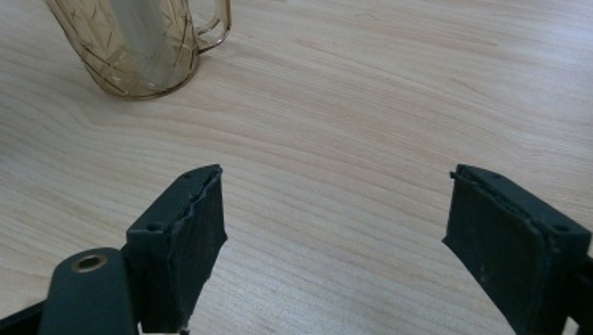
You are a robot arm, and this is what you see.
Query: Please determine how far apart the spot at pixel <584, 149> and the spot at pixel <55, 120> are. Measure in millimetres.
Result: 314 mm.
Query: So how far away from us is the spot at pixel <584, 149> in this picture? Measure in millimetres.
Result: 192 mm.
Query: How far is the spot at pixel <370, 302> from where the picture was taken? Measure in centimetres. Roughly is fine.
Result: 14 cm.
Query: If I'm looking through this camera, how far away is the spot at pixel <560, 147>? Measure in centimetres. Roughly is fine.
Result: 19 cm.
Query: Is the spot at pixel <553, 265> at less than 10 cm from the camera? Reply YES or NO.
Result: YES.
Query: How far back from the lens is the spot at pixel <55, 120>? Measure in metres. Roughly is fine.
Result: 0.22 m.
